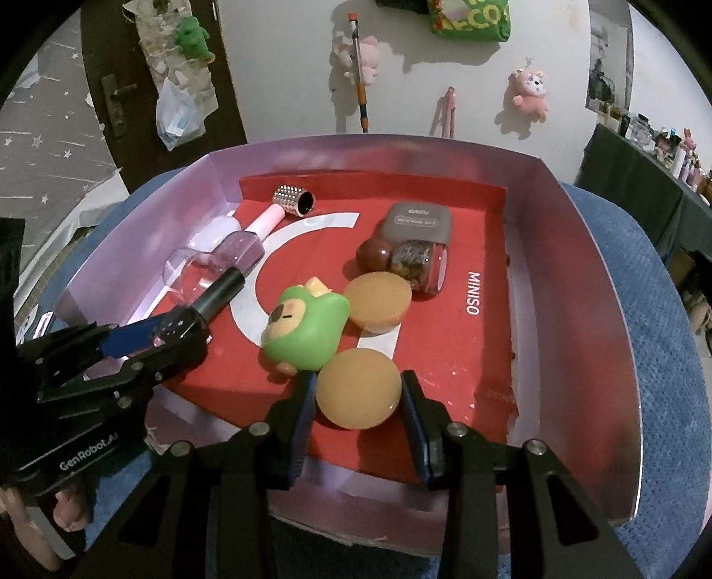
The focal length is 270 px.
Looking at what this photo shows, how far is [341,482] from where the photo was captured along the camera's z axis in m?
0.102

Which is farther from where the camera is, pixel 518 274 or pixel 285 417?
pixel 518 274

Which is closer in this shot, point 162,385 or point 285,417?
point 285,417

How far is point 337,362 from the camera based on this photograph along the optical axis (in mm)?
122

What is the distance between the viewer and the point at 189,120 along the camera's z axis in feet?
2.230

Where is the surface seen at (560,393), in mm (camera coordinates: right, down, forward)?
(92, 38, 94)

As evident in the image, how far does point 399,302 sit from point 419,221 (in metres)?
0.068

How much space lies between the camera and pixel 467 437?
0.073 m

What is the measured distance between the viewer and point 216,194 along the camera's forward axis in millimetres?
257

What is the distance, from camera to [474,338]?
13.8cm

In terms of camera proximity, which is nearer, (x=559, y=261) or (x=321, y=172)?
(x=559, y=261)

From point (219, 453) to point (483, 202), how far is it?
0.761 ft

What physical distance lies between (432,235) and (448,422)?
0.385ft

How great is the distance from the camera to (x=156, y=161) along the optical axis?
0.694m

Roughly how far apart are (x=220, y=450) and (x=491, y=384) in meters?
0.120

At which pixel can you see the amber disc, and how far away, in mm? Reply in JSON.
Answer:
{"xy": [358, 387], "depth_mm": 112}

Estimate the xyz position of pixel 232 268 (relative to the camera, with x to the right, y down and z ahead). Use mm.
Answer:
(-85, -28, 172)

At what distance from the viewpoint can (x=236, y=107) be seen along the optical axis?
1.044 m
